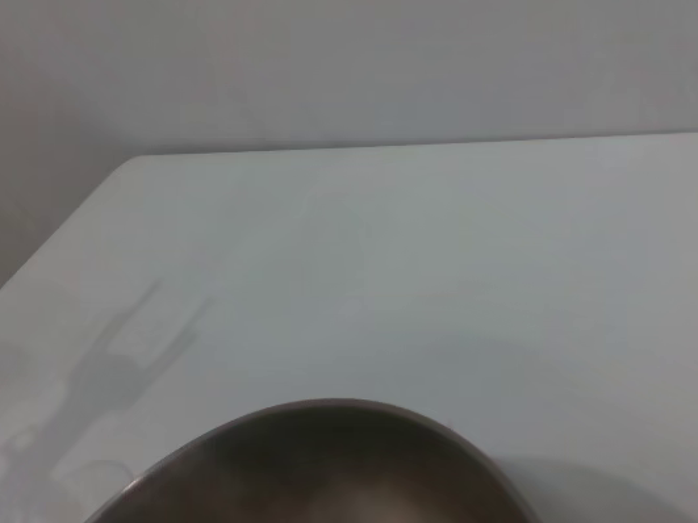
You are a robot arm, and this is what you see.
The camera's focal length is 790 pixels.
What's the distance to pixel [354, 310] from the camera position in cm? approx. 43.5 centimeters
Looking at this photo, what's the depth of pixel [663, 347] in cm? approx. 31.1 centimeters
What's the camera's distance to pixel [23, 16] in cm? approx. 63.3 centimeters
